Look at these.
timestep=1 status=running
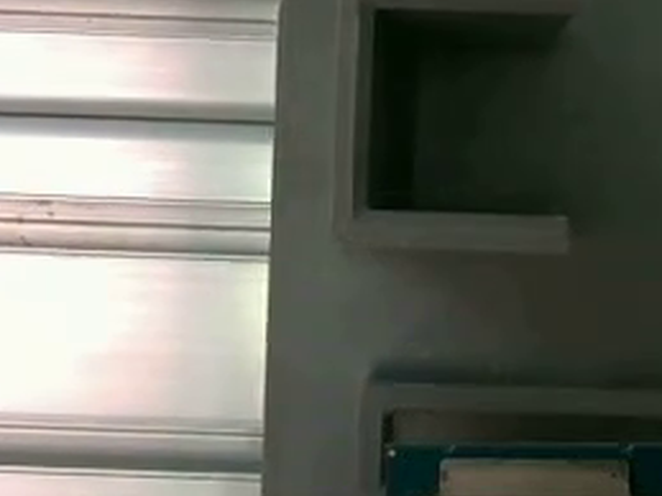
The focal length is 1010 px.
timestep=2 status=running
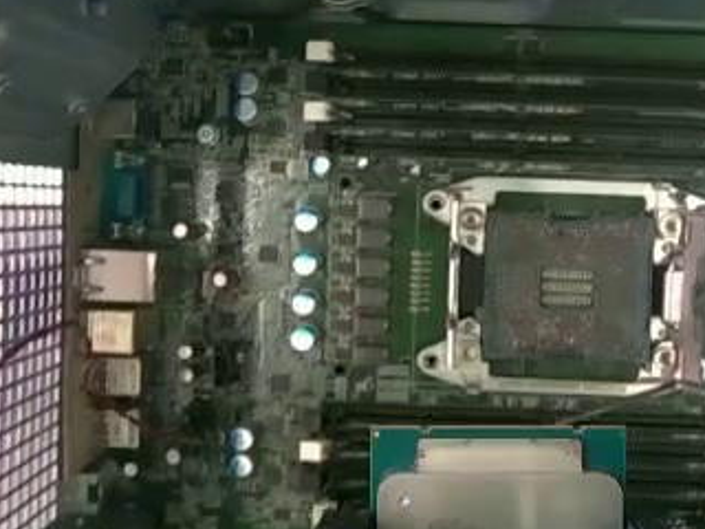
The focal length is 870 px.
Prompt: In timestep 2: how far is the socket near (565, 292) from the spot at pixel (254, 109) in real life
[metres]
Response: 0.126 m.

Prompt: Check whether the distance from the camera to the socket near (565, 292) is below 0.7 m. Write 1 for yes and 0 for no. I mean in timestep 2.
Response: 1

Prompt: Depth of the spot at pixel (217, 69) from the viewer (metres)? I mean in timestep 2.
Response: 0.316 m.

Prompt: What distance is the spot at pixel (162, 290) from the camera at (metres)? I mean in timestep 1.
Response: 0.190 m.

